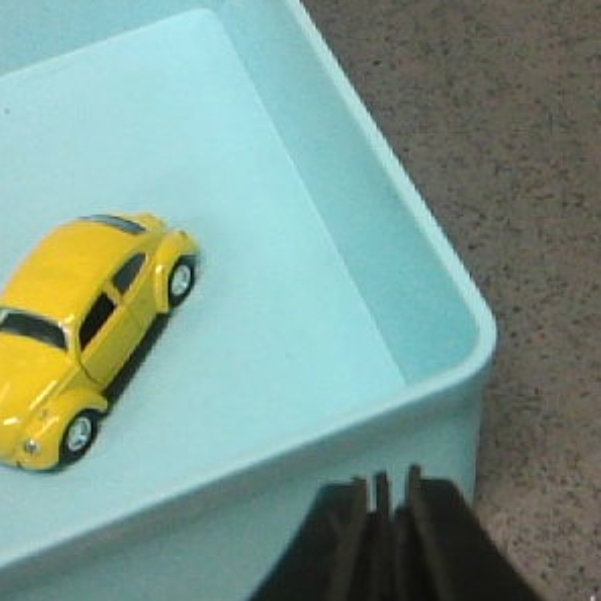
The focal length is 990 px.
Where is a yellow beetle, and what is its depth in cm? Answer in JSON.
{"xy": [88, 292], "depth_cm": 33.1}
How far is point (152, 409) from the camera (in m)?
0.345
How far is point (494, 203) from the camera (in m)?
0.385
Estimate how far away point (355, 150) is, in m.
0.287
